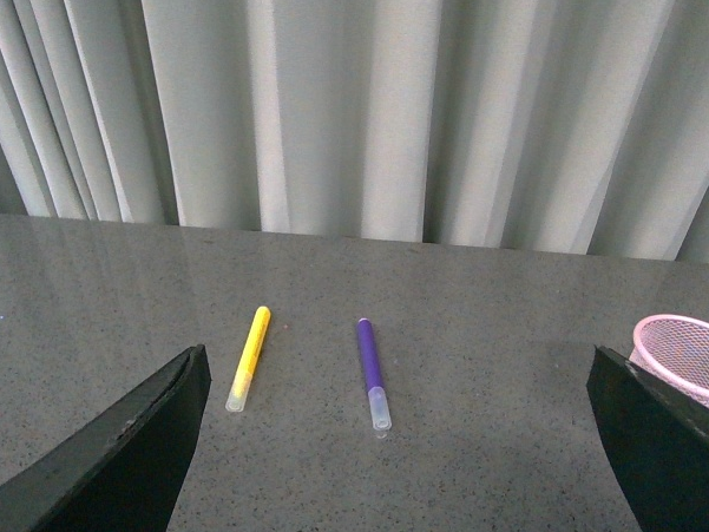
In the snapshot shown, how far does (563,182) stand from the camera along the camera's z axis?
0.633 metres

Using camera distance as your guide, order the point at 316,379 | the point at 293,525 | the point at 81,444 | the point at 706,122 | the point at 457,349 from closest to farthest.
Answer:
the point at 81,444, the point at 293,525, the point at 316,379, the point at 457,349, the point at 706,122

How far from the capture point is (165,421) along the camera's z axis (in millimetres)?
80

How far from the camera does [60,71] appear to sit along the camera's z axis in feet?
1.827

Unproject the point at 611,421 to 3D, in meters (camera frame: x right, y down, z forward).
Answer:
(0.051, 0.031, 0.092)

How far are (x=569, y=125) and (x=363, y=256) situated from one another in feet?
1.035

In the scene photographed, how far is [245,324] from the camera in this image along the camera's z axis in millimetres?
506

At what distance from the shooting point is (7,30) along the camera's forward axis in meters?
0.539

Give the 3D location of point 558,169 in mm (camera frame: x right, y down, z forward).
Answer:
(276, -131, 635)

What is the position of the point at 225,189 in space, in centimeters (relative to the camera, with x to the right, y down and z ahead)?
(-18.5, -11.0, 67.7)

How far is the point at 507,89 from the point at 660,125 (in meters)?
0.217

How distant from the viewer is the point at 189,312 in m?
0.521

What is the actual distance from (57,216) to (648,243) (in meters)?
0.874

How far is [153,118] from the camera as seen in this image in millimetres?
636

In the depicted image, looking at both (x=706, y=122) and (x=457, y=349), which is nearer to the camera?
(x=457, y=349)

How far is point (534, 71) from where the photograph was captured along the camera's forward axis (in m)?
0.549

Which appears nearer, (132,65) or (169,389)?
(169,389)

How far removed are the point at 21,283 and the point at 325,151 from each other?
1.336 ft

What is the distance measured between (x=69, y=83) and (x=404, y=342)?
50.7 centimetres

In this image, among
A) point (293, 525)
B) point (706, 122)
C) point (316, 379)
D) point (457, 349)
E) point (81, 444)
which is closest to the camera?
point (81, 444)

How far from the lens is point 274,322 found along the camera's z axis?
51.2 centimetres

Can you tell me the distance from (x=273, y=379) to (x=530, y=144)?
0.451 metres

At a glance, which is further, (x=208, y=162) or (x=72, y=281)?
(x=208, y=162)
